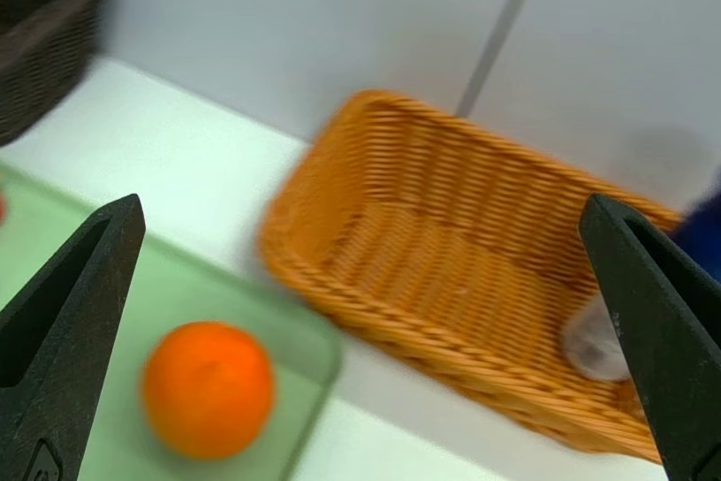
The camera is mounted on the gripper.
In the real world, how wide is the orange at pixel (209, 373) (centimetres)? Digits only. 7.0
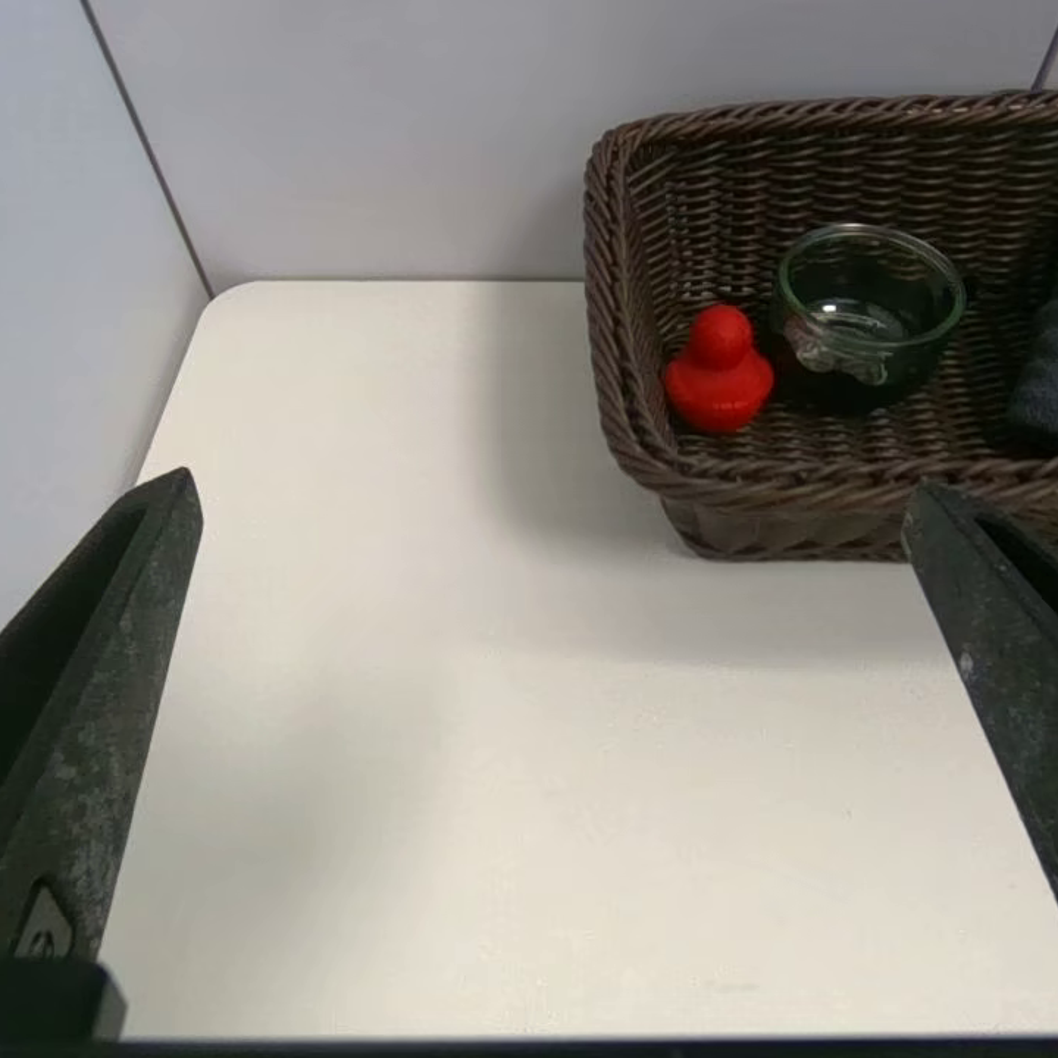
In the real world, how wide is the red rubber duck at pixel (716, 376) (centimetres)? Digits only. 4.1
